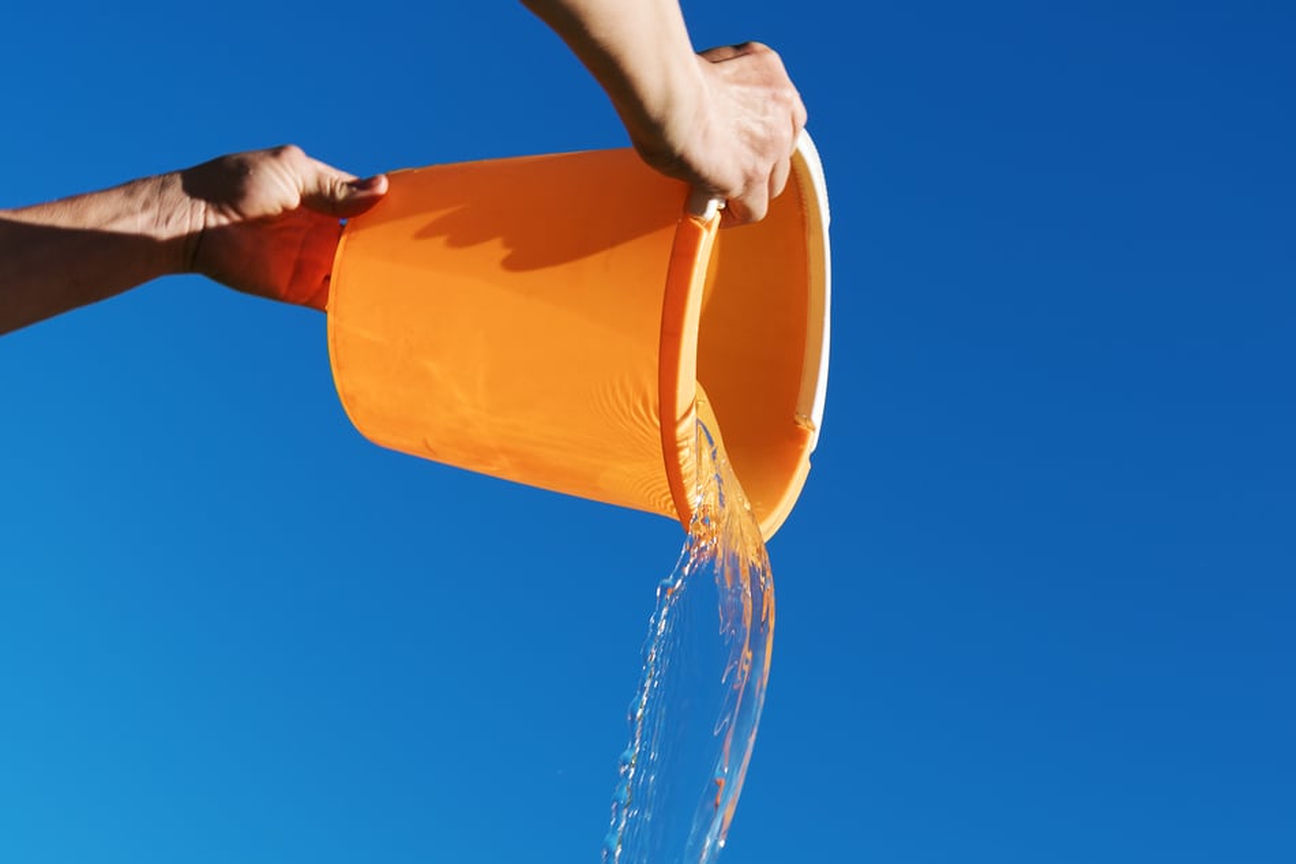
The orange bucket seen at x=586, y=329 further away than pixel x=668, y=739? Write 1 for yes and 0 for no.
0
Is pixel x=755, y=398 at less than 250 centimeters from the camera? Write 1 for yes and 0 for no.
1
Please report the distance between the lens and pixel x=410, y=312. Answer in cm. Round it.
approximately 139 centimeters
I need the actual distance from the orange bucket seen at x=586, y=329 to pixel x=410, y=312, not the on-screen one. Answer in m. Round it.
approximately 0.13 meters
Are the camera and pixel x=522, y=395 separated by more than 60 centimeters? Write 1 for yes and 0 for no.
1
